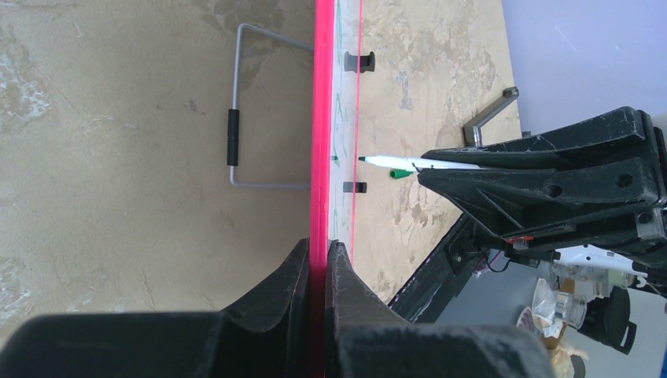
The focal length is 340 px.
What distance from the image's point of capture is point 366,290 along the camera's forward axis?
90 mm

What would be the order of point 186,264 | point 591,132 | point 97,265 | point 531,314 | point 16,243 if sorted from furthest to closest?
point 531,314, point 186,264, point 97,265, point 16,243, point 591,132

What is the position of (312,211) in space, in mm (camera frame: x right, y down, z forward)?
(-9, 6, 112)

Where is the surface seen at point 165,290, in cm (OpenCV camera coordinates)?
(-15.5, 8.7, 30.0)

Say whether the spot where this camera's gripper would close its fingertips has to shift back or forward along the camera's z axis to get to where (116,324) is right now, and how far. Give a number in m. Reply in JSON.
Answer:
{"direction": "back", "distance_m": 0.116}

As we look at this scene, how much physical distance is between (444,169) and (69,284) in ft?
0.954

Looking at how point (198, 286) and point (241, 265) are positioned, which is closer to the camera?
point (198, 286)

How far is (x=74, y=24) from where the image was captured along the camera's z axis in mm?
241

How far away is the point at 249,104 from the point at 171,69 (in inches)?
2.96

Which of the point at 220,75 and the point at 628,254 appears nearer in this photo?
the point at 628,254

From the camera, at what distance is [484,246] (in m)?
0.640

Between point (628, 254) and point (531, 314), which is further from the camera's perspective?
point (531, 314)

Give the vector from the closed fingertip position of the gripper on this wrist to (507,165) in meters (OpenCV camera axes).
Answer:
(0.120, -0.042, 0.075)

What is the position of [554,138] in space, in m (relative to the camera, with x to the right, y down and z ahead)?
(0.136, -0.033, 0.211)

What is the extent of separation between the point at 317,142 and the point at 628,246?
0.238 metres

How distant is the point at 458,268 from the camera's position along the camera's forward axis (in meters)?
0.622

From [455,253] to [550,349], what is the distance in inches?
41.90

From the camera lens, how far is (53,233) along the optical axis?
24.5 centimetres

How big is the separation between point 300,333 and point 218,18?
0.311m

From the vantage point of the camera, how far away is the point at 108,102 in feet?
0.850

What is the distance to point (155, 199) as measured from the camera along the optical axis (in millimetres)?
288

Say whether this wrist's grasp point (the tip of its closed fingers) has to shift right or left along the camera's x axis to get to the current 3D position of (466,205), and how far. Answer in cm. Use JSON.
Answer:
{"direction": "right", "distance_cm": 9.9}

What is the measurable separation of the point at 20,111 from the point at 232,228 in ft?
0.590

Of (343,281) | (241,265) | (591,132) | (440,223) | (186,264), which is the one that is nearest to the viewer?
(343,281)

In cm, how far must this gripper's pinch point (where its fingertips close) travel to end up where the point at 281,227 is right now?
23.1

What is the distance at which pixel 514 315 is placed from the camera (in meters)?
0.828

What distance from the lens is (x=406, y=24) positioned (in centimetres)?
47.4
